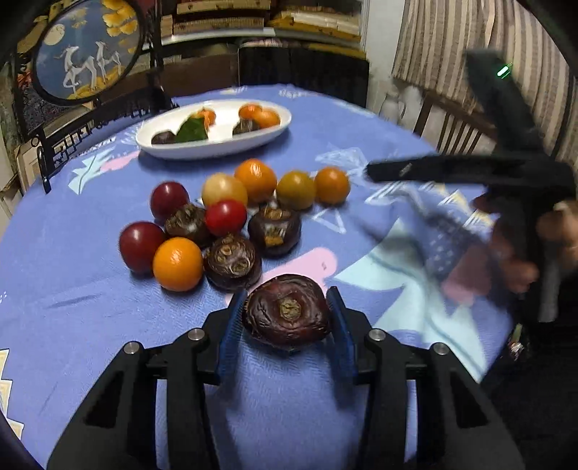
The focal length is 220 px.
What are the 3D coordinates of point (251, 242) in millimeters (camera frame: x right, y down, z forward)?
(-25, 3, 163)

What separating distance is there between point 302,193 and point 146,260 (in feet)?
0.448

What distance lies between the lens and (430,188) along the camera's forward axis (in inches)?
10.30

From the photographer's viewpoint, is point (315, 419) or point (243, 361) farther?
point (243, 361)

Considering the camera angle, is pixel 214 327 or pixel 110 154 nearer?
pixel 214 327

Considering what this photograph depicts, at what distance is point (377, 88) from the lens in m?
1.305

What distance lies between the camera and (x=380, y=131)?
0.386 meters

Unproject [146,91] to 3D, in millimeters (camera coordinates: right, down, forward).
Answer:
(-365, -382, 397)

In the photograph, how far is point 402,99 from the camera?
117.0 centimetres

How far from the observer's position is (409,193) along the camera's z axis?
23.3 centimetres

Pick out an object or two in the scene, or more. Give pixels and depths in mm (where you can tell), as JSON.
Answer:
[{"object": "dark purple fruit", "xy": [288, 314], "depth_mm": 101}, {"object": "blue patterned tablecloth", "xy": [89, 311]}]

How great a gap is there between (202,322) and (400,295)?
0.134m

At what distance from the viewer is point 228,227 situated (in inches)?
6.00

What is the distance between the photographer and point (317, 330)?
0.099 metres

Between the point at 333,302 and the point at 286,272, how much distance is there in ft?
0.191

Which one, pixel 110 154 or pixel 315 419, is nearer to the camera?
pixel 315 419

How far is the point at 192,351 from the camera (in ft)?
0.215

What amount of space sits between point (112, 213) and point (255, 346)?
0.697 ft
